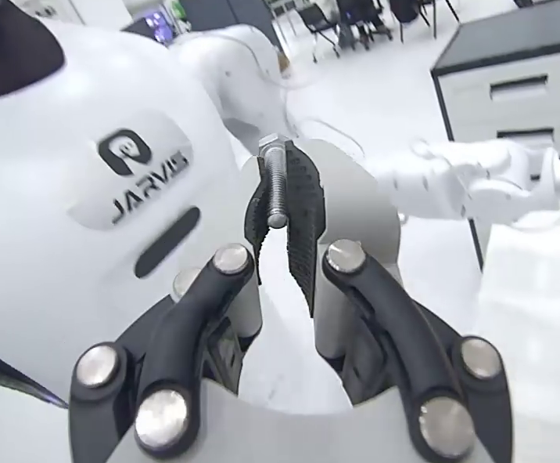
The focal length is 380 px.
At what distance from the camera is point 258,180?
11.7 cm

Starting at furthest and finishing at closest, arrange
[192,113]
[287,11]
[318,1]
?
[287,11] → [318,1] → [192,113]

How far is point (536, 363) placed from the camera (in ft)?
1.641

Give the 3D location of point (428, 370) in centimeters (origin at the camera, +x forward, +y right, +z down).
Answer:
(6.8, 2.5, 2.4)

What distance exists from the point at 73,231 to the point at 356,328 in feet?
0.694

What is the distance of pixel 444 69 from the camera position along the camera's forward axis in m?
0.817

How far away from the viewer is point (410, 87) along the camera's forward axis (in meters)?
3.058

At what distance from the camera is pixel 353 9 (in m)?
3.595

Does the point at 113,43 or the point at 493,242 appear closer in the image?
the point at 113,43

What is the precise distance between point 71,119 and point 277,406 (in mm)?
339

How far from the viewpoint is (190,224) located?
0.311 meters

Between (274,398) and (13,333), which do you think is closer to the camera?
(13,333)

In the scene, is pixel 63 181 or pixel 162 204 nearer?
pixel 63 181

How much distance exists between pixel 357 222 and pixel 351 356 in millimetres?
32

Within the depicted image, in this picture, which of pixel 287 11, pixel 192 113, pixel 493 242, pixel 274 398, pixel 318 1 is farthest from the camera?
pixel 287 11

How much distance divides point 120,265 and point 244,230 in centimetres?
19.2

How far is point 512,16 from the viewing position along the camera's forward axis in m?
0.877

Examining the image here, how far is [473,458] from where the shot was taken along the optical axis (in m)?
0.059

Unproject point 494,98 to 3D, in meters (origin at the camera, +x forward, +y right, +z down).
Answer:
(0.794, 0.489, -0.300)

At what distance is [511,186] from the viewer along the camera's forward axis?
1.475 feet

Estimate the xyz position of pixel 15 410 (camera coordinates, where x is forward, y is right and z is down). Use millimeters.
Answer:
(2095, -1343, 897)

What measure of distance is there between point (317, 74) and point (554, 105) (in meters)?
3.977

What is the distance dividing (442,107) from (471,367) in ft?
3.155
